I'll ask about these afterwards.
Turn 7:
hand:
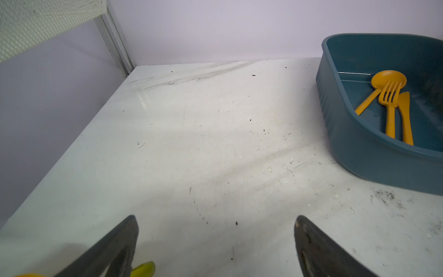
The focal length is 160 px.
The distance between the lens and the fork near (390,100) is 24.1 cm.
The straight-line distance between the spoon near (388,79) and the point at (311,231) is 32.8 cm.
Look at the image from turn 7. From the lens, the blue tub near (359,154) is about 14.9 cm away.
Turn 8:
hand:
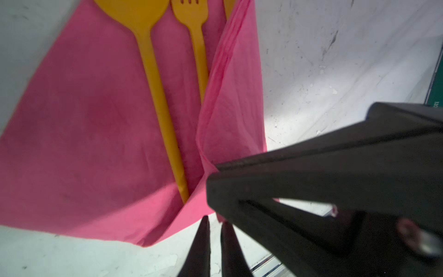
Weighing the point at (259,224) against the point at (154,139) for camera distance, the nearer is the point at (259,224).
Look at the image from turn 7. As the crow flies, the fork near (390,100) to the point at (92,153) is 45.7 cm.
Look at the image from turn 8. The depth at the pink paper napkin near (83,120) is 8.8 cm.
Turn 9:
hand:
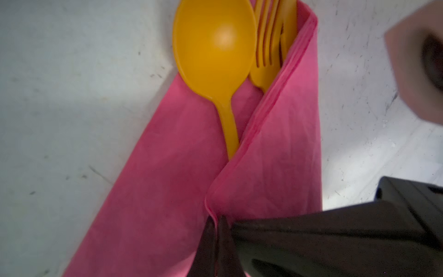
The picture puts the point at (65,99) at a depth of 6.2 cm.
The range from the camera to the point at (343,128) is 13.6 cm.
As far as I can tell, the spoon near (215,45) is 7.5 cm from the camera.
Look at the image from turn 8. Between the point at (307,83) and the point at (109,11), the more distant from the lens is the point at (307,83).
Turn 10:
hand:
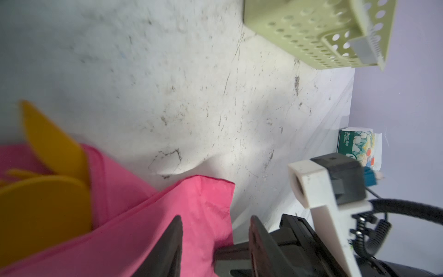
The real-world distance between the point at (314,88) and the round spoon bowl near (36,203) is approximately 34.4 cm.
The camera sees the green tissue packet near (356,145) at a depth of 38.1 cm.
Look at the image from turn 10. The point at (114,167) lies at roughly 9.2 cm from the camera.
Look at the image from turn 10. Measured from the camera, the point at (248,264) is 14.0 cm away.
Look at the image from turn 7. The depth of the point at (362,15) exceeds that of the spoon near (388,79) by 7.2 cm.
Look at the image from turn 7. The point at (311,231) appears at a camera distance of 7.9 cm.
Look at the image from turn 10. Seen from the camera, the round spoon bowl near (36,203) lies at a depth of 7.1 cm.
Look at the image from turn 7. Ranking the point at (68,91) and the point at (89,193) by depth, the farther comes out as the point at (68,91).
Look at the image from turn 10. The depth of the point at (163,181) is 12.0 cm.
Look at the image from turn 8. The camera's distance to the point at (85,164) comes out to 9.4 cm.
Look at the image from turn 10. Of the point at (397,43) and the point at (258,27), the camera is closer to the point at (258,27).
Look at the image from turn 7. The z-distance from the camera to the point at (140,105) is 29.4 cm.
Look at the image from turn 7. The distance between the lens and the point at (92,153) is 22.7 cm.
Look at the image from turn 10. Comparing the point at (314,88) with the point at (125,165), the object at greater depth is the point at (314,88).
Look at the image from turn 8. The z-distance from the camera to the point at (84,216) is 10.0 cm.
